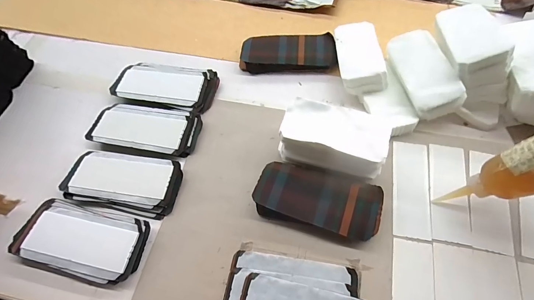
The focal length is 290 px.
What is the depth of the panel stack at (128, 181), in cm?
44.1
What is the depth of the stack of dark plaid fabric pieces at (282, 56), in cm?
54.4
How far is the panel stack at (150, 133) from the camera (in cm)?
48.8
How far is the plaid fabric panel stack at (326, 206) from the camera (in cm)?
41.3
